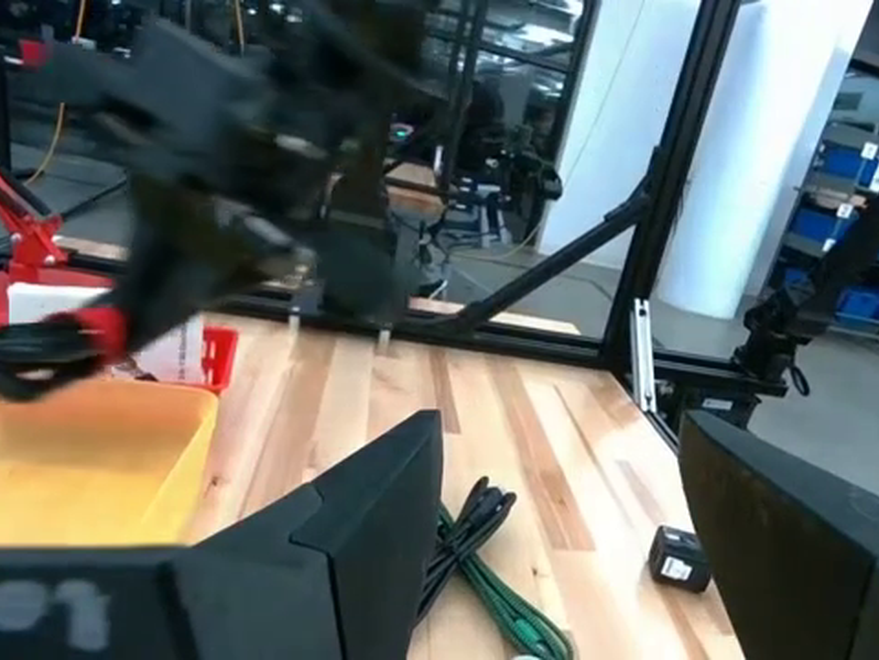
how far is the hand from the white carded package at the finger tips
[mm] Format: JSON
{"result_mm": 426}

